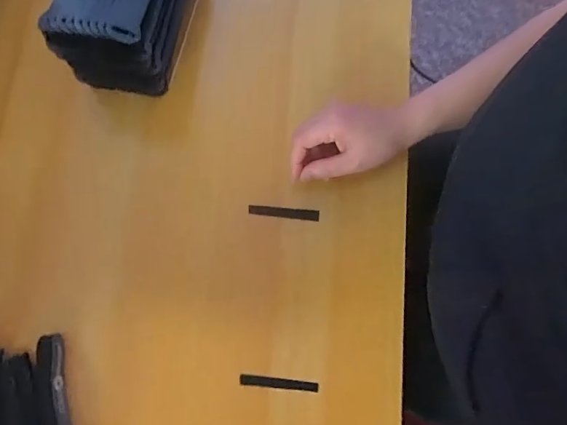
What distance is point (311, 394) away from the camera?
0.400 metres

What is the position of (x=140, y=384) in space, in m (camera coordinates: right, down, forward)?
(-0.134, 0.161, 0.403)

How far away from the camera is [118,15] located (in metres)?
0.368

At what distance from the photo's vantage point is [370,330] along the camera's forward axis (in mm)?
410

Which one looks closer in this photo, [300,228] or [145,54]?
[145,54]

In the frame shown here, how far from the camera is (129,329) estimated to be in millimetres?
419

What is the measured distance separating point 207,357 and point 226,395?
39 millimetres

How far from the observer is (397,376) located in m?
0.388

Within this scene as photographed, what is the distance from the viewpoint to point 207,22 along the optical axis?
1.617 feet

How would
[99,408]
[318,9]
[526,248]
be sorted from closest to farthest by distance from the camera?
[526,248]
[99,408]
[318,9]

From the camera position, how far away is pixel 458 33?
136.8 cm

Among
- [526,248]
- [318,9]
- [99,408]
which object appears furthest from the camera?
[318,9]

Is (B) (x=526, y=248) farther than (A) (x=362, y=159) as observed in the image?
No

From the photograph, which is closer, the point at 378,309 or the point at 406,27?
the point at 378,309

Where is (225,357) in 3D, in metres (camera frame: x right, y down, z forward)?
(-0.056, 0.140, 0.414)

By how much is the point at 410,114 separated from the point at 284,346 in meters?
0.261

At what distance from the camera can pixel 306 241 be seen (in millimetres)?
440

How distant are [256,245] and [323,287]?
80mm

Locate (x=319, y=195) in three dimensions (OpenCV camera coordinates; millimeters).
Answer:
(38, -18, 447)

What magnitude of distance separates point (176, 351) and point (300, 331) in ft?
0.397

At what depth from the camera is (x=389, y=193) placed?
43.8cm

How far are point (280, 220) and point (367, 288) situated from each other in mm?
110

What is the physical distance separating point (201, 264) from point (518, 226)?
0.953 ft
